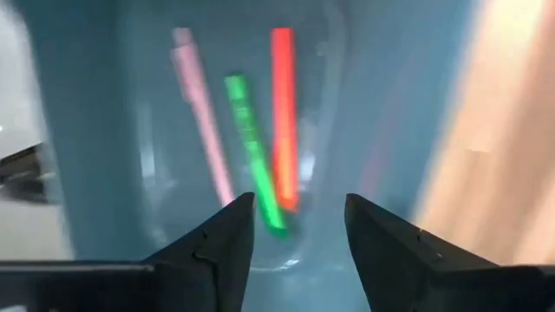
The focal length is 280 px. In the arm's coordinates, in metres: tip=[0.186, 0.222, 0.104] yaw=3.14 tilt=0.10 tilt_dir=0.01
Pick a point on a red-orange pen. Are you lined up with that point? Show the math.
Red-orange pen: at (284, 113)
Where the gripper would land: (308, 131)
Gap right in the picture ≈ -0.019 m
Gap up in the picture ≈ 0.014 m
Picture right, in the arm's axes = (cos(yaw), sin(yaw)) = (cos(3.14), sin(3.14)) = (-1.000, 0.002)
Picture up, in the arm's axes = (-sin(yaw), cos(yaw)) = (-0.002, -1.000)
Move = gap right × picture right + gap up × picture up = -0.019 × (-1.000, 0.002) + 0.014 × (-0.002, -1.000) = (0.019, -0.014) m
Target = tip + move = (0.186, 0.222) + (0.019, -0.014) = (0.205, 0.208) m
Length of the move = √(0.019² + (-0.014)²) = 0.024 m
Lined up (within 0.02 m)? 0.024 ≥ 0.02, so no
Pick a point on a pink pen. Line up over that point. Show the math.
Pink pen: at (201, 122)
Where the gripper would land: (308, 131)
Gap right in the picture ≈ -0.083 m
Gap up in the picture ≈ 0.007 m
Picture right, in the arm's axes = (cos(yaw), sin(yaw)) = (cos(3.14), sin(3.14)) = (-1.000, 0.002)
Picture up, in the arm's axes = (-sin(yaw), cos(yaw)) = (-0.002, -1.000)
Move = gap right × picture right + gap up × picture up = -0.083 × (-1.000, 0.002) + 0.007 × (-0.002, -1.000) = (0.083, -0.007) m
Target = tip + move = (0.186, 0.222) + (0.083, -0.007) = (0.269, 0.215) m
Length of the move = √(0.083² + (-0.007)²) = 0.083 m
Already lined up (within 0.02 m)? 0.083 ≥ 0.02, so no
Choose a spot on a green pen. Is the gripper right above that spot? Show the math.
Green pen: at (252, 151)
Where the gripper would land: (308, 131)
Gap right in the picture ≈ -0.044 m
Gap up in the picture ≈ -0.016 m
Picture right, in the arm's axes = (cos(yaw), sin(yaw)) = (cos(3.14), sin(3.14)) = (-1.000, 0.002)
Picture up, in the arm's axes = (-sin(yaw), cos(yaw)) = (-0.002, -1.000)
Move = gap right × picture right + gap up × picture up = -0.044 × (-1.000, 0.002) + (-0.016) × (-0.002, -1.000) = (0.044, 0.016) m
Target = tip + move = (0.186, 0.222) + (0.044, 0.016) = (0.230, 0.238) m
Length of the move = √(0.044² + 0.016²) = 0.047 m
Lined up (within 0.02 m)? 0.047 ≥ 0.02, so no
